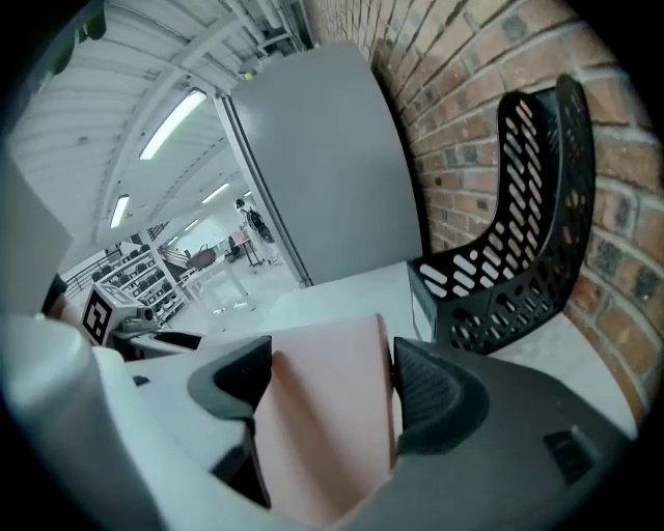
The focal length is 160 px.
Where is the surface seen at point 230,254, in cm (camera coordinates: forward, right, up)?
(432.3, -305.8, 27.1)

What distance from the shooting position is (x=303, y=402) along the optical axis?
0.072m

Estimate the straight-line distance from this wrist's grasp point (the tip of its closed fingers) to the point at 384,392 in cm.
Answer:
5.6

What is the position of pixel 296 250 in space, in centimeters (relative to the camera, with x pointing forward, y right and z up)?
(61.7, -13.9, 5.2)

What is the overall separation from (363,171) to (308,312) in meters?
0.465

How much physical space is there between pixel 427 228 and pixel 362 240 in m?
0.305

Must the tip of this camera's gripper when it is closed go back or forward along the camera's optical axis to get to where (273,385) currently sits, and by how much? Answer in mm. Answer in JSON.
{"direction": "back", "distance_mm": 27}

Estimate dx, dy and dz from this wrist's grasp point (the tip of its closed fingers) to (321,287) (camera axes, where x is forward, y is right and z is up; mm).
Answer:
(337, -21, -17)

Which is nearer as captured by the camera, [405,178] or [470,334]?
[470,334]

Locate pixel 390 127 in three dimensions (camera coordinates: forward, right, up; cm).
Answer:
(39.3, 19.3, 44.2)

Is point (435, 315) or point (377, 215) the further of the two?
point (377, 215)

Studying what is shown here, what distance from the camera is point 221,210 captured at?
3.714 m

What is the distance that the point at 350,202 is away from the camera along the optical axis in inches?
20.50

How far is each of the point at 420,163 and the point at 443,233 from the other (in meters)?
0.269

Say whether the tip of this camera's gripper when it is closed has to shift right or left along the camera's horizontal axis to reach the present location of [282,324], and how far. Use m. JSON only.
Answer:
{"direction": "left", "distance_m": 0.112}

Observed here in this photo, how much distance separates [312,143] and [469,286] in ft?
1.828

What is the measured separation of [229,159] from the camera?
2.879 m

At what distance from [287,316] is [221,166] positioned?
4.390m

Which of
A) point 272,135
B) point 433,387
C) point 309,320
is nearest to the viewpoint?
point 433,387

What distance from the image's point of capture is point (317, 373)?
0.257 ft

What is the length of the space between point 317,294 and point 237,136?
0.615 m

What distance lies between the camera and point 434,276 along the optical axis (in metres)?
0.182

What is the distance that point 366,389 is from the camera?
0.068 meters

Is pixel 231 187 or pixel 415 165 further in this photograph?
pixel 231 187

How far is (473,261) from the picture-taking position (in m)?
0.164

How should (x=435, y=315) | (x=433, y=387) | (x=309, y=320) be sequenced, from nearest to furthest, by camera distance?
(x=433, y=387), (x=435, y=315), (x=309, y=320)

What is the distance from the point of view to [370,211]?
0.529m
